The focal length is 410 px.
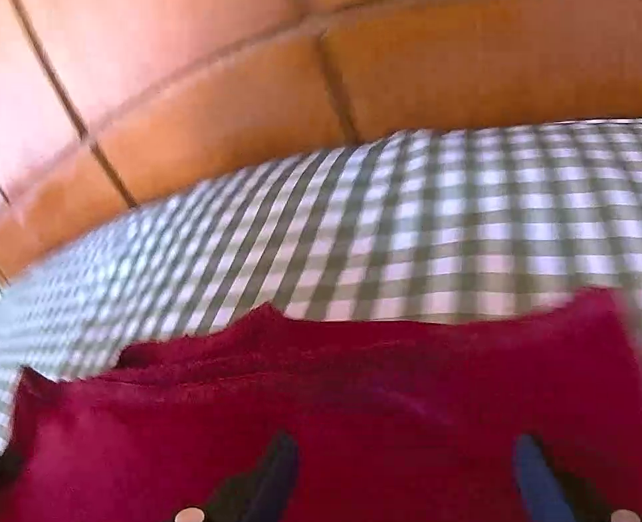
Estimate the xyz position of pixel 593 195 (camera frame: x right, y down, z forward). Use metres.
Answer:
(0.180, -0.053, 0.231)

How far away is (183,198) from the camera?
0.480 metres

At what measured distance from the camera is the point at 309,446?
0.562 feet

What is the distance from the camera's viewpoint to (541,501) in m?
0.075

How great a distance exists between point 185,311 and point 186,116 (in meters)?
0.293

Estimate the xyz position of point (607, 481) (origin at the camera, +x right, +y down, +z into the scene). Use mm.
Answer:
(107, 81, 109)

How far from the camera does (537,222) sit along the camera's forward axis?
0.232 metres

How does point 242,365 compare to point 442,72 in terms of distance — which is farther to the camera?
point 442,72

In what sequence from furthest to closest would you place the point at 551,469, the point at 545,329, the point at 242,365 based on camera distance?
the point at 242,365
the point at 545,329
the point at 551,469

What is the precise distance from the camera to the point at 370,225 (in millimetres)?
291

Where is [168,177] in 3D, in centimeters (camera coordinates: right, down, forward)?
(-22.5, -12.7, 56.2)

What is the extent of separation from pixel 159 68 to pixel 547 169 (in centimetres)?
44.4

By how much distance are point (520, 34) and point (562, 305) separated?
0.277 m

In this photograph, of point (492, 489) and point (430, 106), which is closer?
point (492, 489)

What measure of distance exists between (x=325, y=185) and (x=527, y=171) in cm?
16.9

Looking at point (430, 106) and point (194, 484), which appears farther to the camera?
point (430, 106)

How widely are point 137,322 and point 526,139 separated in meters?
0.366

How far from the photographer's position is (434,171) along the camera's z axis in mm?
312

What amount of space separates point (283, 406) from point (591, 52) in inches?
15.46

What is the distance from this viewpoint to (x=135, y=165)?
0.564m

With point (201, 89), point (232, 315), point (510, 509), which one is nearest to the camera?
point (510, 509)

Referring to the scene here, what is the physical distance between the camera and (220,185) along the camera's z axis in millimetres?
462

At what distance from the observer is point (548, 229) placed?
223mm
